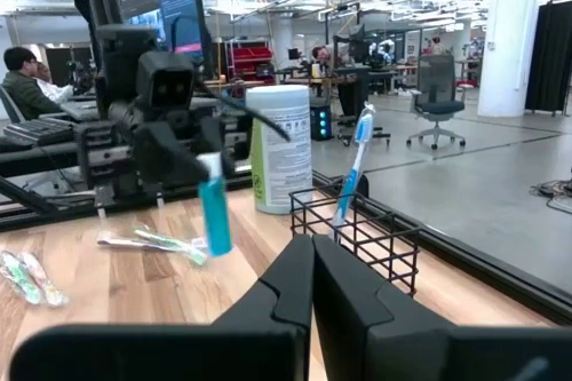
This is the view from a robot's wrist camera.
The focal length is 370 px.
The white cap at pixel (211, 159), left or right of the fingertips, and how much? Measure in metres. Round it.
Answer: Left 0.07 metres.
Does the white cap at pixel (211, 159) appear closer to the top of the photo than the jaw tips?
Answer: Yes.
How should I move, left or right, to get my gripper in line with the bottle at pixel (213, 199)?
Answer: Left.
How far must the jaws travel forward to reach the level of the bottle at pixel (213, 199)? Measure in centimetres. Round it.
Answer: 21 centimetres.
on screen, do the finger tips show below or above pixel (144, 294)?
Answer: Above.
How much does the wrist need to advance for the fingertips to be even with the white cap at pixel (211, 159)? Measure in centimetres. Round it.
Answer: 22 centimetres.
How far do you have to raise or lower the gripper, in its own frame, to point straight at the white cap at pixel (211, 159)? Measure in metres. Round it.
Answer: Down 0.04 metres.
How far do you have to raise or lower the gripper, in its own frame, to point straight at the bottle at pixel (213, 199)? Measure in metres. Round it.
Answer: Down 0.07 metres.
